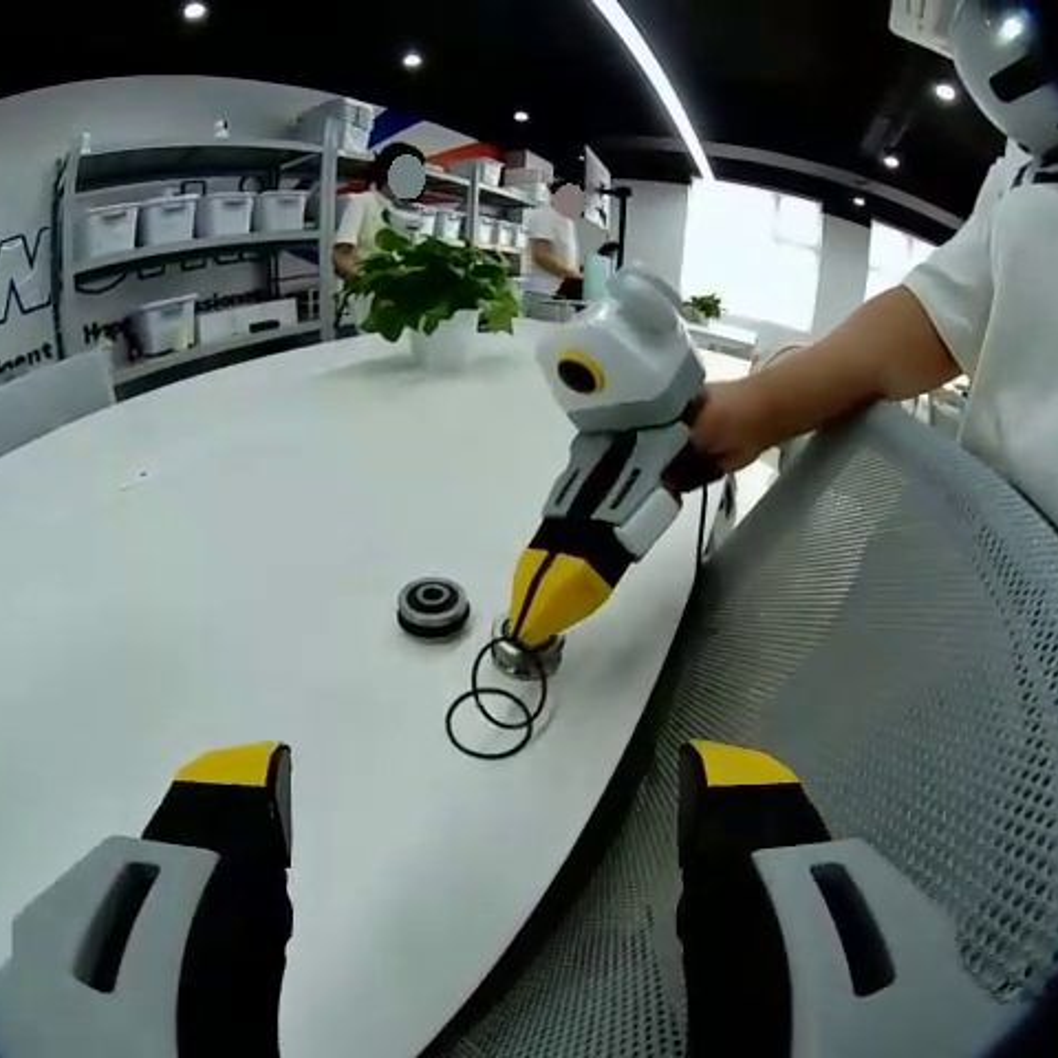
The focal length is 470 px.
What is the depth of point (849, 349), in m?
0.236
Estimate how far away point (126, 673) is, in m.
0.213
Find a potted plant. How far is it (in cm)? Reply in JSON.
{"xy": [433, 283], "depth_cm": 80.3}
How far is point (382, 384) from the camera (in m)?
0.808
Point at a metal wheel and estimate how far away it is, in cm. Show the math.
Pixel: (433, 607)
Opposite edges: (397, 608), (470, 608)
Size in pixels = 470 - 397 = 73 px
Real size ~ 4.3 cm
Distance from the camera = focal length * real size / size in pixels = 470 * 4.3 / 73 = 27.7 cm
